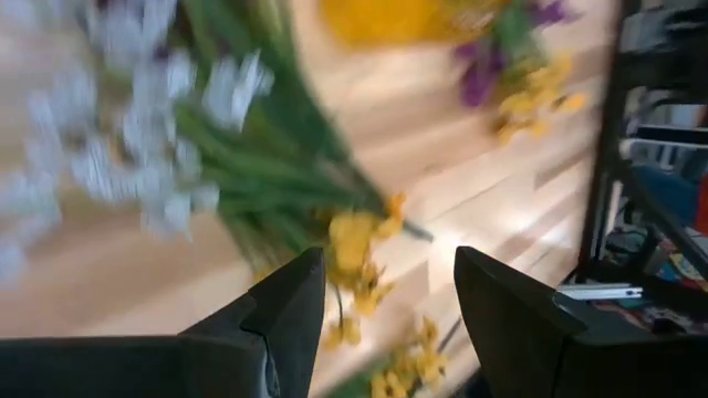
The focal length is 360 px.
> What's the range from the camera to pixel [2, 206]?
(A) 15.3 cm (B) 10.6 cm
A
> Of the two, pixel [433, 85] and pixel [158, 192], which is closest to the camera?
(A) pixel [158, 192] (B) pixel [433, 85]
A
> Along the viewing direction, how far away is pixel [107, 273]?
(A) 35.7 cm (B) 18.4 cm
B
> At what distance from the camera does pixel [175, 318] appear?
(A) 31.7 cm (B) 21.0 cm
B
